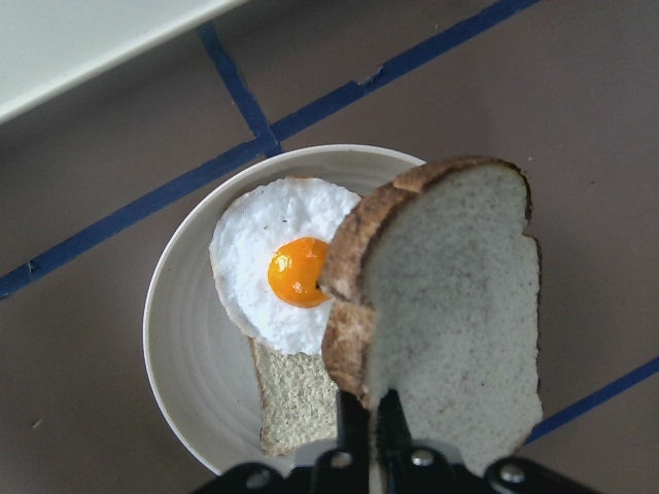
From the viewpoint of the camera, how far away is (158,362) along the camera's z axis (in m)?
0.24

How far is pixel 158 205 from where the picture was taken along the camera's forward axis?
248 millimetres

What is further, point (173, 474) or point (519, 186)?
point (173, 474)

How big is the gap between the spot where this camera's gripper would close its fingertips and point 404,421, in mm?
28

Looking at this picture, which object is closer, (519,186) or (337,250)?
(337,250)

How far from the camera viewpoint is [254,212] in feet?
0.75

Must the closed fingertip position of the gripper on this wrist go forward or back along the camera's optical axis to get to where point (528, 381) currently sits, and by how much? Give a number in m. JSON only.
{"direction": "forward", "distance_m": 0.035}

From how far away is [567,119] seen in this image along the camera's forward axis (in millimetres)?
261

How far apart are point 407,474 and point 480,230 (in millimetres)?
81

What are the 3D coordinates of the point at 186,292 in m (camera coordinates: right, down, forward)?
(-0.073, 0.023, 0.241)

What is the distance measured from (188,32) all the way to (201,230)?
9.7 cm

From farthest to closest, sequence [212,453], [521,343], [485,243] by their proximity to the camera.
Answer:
[212,453]
[521,343]
[485,243]

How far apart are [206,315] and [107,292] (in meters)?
0.06

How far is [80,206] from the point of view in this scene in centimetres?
24.4

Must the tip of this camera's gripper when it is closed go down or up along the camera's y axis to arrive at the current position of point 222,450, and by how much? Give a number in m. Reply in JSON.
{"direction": "down", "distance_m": 0.051}

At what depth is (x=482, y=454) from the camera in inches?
7.20

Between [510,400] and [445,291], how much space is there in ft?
0.23

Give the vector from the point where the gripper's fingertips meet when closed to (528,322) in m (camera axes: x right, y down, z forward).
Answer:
(0.065, -0.028, 0.027)

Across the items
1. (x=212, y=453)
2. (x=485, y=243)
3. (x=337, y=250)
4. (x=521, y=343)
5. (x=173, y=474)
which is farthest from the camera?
(x=173, y=474)

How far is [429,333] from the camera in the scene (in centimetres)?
15.2

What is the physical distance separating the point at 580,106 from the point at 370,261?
0.20 m

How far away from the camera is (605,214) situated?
0.903 feet

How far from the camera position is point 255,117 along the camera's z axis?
0.24 meters

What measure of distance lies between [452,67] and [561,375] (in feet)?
0.64

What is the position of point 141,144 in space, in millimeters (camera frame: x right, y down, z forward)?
(-96, -52, 241)

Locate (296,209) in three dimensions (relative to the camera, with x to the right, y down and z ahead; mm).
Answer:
(-17, -18, 232)

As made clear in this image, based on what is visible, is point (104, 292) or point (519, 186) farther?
point (104, 292)
